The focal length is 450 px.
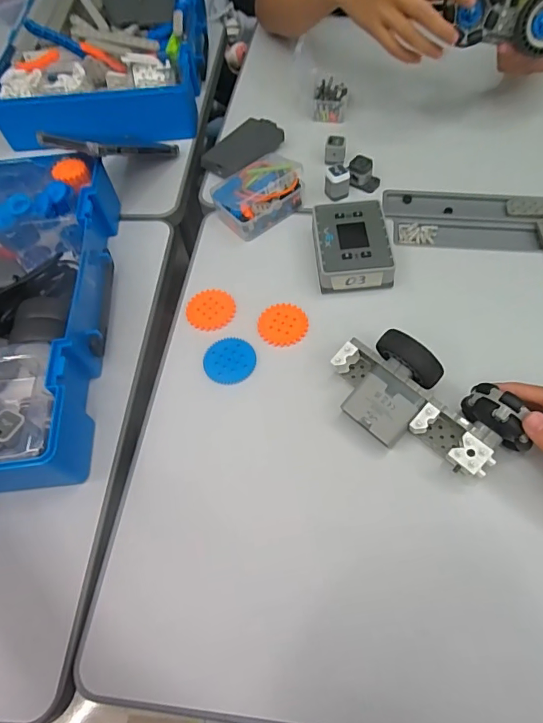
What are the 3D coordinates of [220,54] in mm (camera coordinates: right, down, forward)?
(-82, -498, 765)

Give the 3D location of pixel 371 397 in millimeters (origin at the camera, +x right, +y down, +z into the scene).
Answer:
(86, 32, 378)

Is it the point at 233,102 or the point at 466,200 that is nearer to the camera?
the point at 466,200

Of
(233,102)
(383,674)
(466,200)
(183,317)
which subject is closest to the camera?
(383,674)

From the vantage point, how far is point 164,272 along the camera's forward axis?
1.670ft

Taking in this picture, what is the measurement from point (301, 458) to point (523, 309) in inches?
10.51

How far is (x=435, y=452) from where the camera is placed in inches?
14.66

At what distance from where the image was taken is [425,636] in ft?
1.029

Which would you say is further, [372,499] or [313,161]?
[313,161]

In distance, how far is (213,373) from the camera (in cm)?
43.6

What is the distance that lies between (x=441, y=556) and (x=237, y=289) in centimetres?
32.3

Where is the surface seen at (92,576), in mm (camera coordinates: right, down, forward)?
(-141, 171, 351)

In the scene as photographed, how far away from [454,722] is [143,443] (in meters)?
0.320

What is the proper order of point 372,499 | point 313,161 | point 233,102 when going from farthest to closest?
point 233,102
point 313,161
point 372,499

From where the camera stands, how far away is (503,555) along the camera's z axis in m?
0.327

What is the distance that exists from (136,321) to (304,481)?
24.4 cm

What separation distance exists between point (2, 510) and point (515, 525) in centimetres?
42.5

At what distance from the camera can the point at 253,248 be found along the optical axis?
516 millimetres

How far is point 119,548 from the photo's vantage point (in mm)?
363

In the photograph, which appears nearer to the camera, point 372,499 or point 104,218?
point 372,499

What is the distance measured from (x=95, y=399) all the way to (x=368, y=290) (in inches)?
11.64

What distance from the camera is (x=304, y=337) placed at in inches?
17.62

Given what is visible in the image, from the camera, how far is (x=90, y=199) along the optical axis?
0.488 metres
